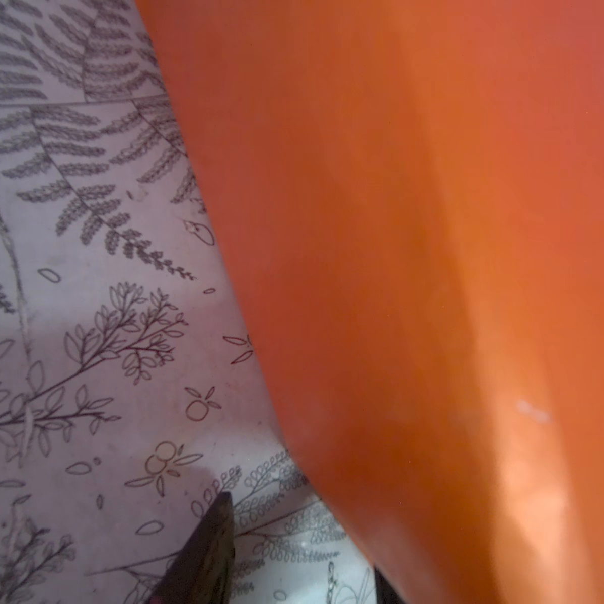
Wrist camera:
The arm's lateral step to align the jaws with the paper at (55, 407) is 0.062 m to the left.
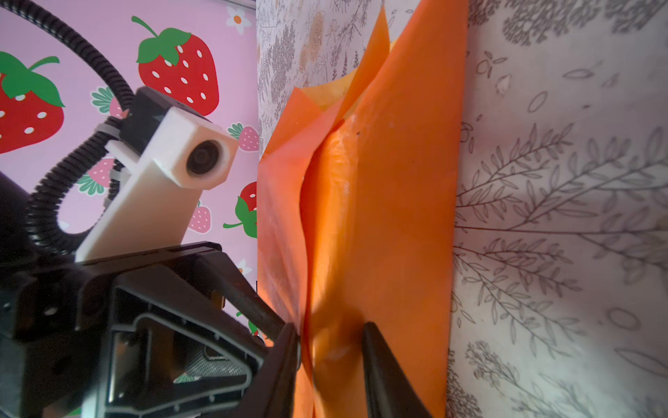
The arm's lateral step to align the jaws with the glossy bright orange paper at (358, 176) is 0.011 m to the right.
